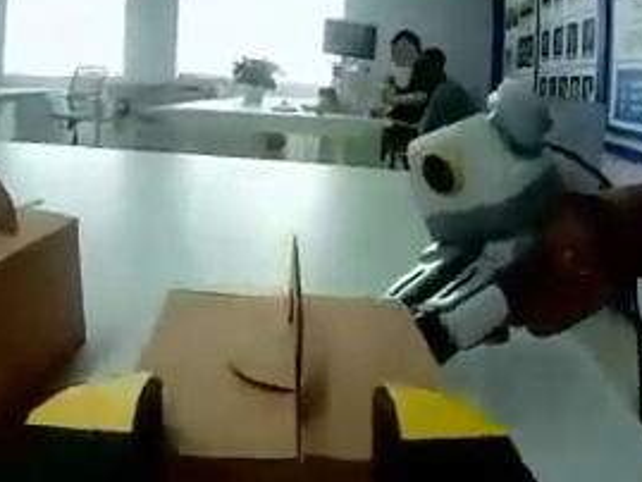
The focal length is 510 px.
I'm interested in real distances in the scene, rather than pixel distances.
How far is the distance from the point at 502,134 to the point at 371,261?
24.9 centimetres

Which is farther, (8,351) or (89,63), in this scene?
(89,63)

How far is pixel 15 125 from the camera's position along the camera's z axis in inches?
162.37

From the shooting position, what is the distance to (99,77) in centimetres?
422.5

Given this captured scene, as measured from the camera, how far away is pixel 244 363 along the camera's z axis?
14.0 cm

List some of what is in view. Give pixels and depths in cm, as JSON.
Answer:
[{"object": "brown paper box", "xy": [254, 466], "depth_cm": 10.8}]

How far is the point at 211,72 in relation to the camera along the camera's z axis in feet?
15.008

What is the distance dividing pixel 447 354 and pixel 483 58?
16.250 ft

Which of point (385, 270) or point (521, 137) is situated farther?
point (385, 270)

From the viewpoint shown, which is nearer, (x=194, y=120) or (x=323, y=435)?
(x=323, y=435)

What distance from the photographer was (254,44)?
14.829ft

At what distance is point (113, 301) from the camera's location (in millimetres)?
354

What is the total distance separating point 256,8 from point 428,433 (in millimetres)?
4920

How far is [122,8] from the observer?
14.355ft

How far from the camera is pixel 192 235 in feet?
1.704

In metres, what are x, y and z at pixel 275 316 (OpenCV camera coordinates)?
(-0.015, 0.026, 0.171)

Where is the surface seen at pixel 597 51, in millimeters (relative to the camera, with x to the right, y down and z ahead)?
(1604, -986, 2406)

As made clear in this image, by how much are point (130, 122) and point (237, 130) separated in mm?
2325
